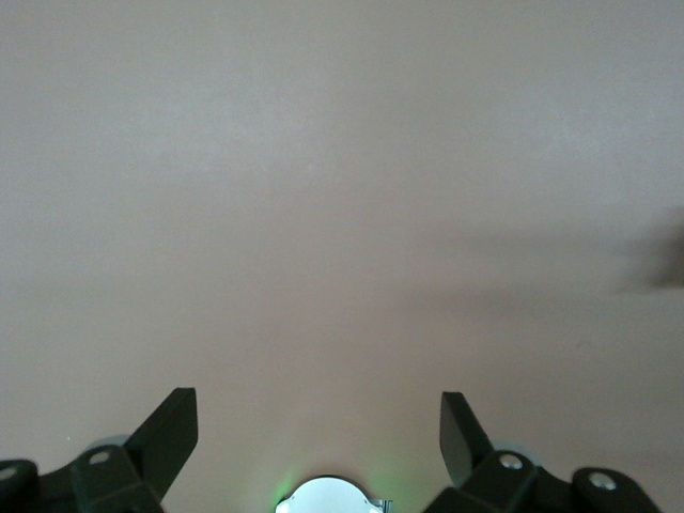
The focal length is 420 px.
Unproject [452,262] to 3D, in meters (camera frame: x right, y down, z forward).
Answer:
(0.157, 0.002, 0.607)

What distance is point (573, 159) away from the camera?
1.852 feet

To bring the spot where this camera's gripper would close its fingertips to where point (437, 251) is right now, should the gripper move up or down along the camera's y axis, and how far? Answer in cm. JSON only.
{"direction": "up", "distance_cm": 7.6}

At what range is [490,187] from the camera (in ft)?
1.902

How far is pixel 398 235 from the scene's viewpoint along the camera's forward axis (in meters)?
0.603

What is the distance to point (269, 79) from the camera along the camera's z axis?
0.568 m

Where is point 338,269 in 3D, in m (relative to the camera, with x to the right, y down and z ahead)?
(-0.010, 0.013, 0.620)

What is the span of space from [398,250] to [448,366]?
0.199m

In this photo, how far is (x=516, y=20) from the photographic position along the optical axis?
0.532m

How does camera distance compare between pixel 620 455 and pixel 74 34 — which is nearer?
pixel 74 34

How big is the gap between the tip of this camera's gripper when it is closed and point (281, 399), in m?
0.542

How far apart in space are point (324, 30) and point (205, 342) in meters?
0.492

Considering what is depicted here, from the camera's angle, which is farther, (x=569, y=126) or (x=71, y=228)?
(x=71, y=228)

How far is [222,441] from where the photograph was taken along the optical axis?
0.697 meters

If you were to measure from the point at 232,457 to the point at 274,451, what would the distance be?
75mm

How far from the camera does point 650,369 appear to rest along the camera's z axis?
2.041ft

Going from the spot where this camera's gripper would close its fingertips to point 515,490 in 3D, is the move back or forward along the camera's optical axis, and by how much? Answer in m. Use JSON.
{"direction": "back", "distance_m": 0.070}

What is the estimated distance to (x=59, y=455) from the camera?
0.726m

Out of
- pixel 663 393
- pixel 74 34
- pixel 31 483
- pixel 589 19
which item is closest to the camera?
pixel 31 483

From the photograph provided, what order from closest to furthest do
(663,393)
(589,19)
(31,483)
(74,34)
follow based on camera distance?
(31,483)
(589,19)
(74,34)
(663,393)

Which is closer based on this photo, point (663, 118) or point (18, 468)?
point (18, 468)

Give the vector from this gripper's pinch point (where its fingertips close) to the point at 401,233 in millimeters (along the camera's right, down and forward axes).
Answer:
(92, -102, 438)

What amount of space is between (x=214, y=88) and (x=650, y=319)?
2.340ft

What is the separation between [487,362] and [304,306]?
29.6 cm

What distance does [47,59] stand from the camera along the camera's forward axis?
582mm

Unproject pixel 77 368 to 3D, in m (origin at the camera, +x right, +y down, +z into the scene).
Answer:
(-0.447, 0.179, 0.686)

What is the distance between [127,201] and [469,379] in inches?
23.20
